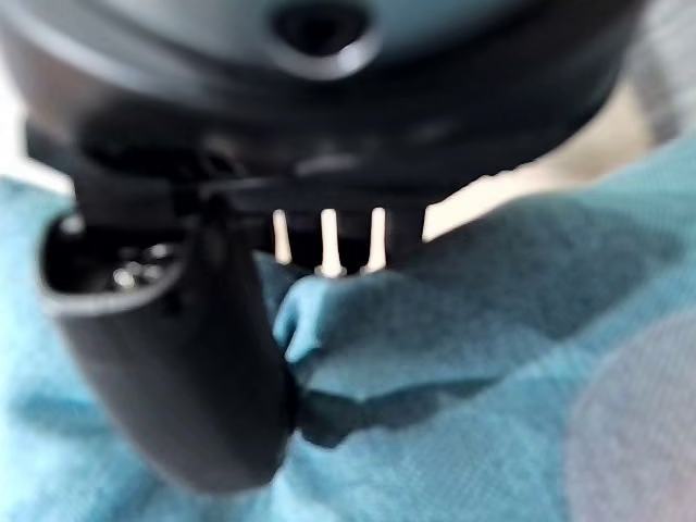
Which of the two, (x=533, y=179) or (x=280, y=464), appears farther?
(x=533, y=179)

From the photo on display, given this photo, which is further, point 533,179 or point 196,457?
point 533,179

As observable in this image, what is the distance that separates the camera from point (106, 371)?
6.3 centimetres

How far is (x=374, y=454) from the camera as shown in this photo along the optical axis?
102 millimetres

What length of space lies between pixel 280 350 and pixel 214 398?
0.080 feet

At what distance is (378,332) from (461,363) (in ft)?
0.087

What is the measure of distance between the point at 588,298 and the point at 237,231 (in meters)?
0.101

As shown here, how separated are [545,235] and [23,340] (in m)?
0.189

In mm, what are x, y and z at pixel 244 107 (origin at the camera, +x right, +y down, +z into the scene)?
(-15, -25, 49)

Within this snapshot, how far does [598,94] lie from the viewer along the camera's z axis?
0.056m

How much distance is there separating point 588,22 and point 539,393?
87mm

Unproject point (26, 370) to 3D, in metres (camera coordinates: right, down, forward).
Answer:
(-0.119, 0.036, 0.120)

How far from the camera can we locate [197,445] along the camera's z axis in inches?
3.10

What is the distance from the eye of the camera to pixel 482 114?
0.172 ft

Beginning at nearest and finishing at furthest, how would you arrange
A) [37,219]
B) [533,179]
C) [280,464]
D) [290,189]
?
1. [290,189]
2. [280,464]
3. [37,219]
4. [533,179]

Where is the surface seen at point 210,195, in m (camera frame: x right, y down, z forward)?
(-0.027, -0.015, 0.066)

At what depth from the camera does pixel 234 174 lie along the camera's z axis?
0.203 ft

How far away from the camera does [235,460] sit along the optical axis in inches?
3.37

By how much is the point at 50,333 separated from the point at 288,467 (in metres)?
0.106

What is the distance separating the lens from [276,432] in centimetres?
9.2

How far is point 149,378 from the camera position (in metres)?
0.065

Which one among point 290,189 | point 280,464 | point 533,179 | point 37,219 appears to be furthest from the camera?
point 533,179

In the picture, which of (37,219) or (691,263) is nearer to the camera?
(691,263)
